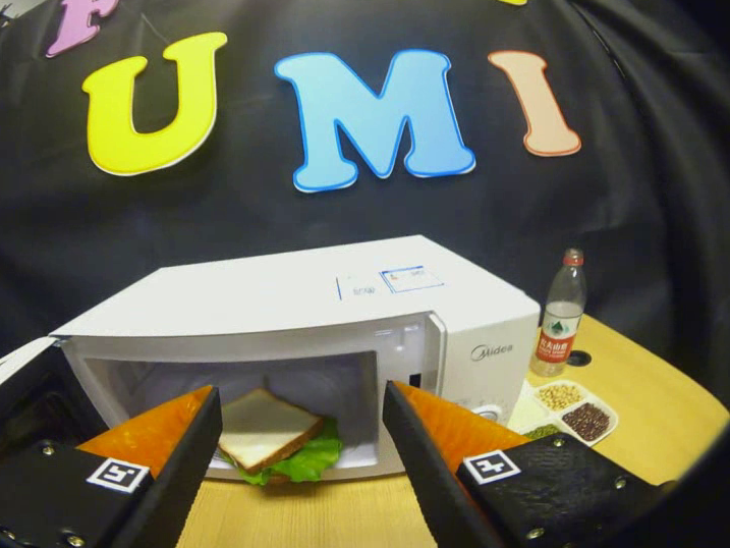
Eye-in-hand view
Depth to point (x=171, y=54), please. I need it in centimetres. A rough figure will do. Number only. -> 41
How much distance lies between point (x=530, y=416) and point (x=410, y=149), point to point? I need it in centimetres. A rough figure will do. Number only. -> 52
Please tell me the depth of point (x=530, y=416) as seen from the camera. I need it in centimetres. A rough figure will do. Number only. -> 36
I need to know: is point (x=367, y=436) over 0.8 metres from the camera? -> no
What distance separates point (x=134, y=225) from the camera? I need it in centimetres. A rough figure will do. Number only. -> 48
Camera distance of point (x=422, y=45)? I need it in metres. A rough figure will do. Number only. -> 0.51
